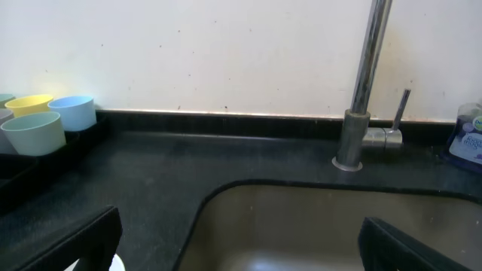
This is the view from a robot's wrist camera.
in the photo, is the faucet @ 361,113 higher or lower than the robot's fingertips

The faucet @ 361,113 is higher in the photo.

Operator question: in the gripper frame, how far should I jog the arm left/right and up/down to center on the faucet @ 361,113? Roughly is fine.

The alignment correction needed for the faucet @ 361,113 in the end effector's frame is 18 cm right and 6 cm down.

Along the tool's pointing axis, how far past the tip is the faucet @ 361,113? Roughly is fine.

Roughly 27 cm.

